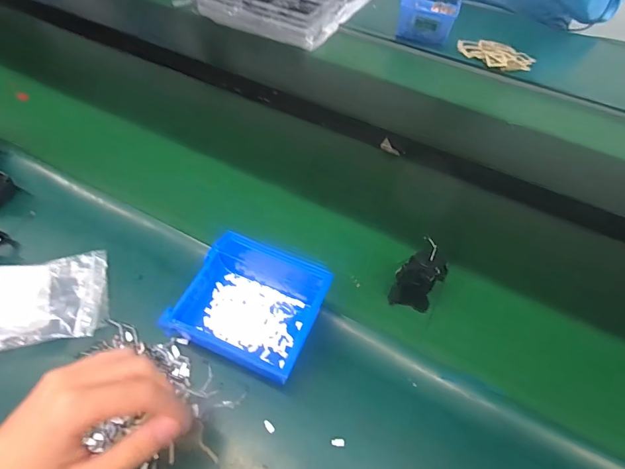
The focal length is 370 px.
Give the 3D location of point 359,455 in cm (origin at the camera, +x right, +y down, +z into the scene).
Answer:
(4.2, 19.9, 33.7)

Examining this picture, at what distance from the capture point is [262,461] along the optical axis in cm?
33.1

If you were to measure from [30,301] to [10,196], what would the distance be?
16.5 centimetres

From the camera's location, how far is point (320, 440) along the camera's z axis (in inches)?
13.48

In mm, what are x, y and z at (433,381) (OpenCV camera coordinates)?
(119, 143, 366)

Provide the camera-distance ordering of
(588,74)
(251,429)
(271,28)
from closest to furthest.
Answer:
1. (251,429)
2. (271,28)
3. (588,74)

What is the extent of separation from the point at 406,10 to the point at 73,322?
2.707 ft

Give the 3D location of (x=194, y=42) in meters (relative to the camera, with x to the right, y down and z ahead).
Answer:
(-0.326, -0.531, 1.034)

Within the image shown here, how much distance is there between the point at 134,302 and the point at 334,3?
0.77 metres

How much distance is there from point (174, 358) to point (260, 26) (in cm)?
70.0

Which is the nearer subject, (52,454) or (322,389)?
(52,454)

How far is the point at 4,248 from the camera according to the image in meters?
0.44

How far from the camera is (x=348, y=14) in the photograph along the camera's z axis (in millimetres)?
857

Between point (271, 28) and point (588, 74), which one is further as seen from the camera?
point (588, 74)

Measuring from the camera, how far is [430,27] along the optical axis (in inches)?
31.40

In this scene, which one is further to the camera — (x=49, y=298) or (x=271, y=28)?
(x=271, y=28)

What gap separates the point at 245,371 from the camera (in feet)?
1.22

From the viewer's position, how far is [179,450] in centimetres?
33.0

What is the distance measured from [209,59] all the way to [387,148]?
0.70m

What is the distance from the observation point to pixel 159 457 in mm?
328

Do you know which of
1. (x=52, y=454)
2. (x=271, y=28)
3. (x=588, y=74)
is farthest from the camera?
(x=588, y=74)

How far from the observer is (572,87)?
108.6cm

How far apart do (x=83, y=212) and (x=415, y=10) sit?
0.74 metres
